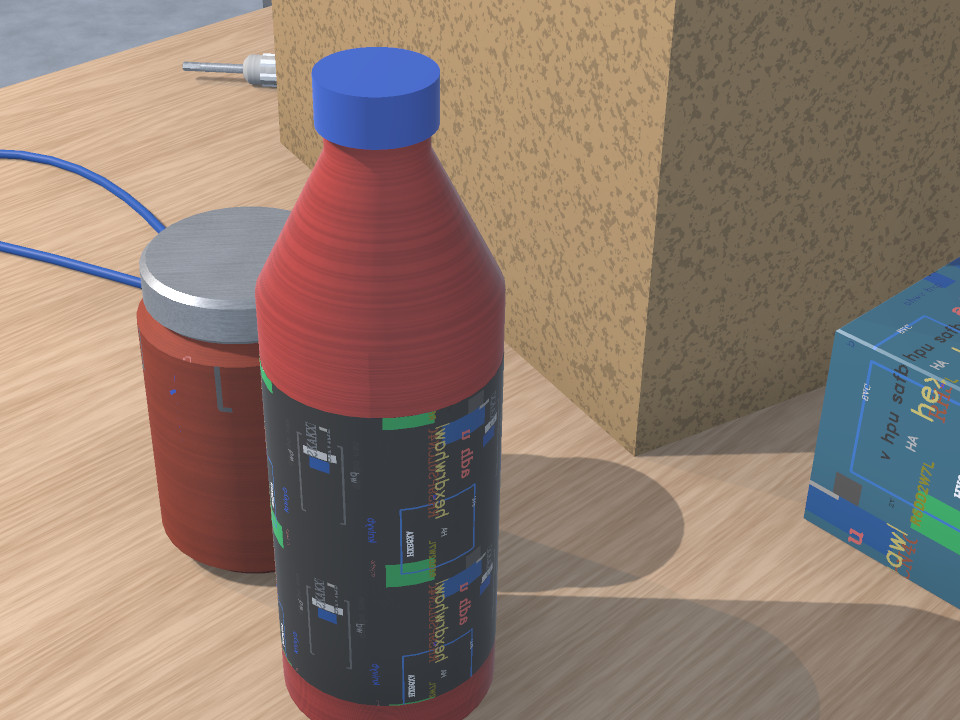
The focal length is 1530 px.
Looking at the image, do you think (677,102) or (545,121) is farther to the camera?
(545,121)

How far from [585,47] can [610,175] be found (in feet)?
0.141

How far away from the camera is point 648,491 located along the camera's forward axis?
1.752 ft

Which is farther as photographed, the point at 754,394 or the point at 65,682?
the point at 754,394

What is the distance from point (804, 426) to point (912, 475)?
0.091 meters

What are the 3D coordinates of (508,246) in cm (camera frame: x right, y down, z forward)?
(1.1, -4.4, 58.9)

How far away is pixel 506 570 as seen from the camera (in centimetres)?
49.8

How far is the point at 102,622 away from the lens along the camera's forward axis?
0.475 meters

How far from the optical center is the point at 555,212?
55.1 centimetres

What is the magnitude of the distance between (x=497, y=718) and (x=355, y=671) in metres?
0.049

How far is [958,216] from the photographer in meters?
0.583

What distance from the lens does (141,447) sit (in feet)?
1.806

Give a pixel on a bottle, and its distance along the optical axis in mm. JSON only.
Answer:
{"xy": [383, 409], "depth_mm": 372}

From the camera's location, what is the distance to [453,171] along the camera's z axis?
61.1 centimetres

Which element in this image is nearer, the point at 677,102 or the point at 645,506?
the point at 677,102

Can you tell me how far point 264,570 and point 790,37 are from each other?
0.239 m

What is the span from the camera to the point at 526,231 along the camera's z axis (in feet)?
1.880

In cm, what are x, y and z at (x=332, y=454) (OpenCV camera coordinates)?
(-3.7, 2.4, 38.1)
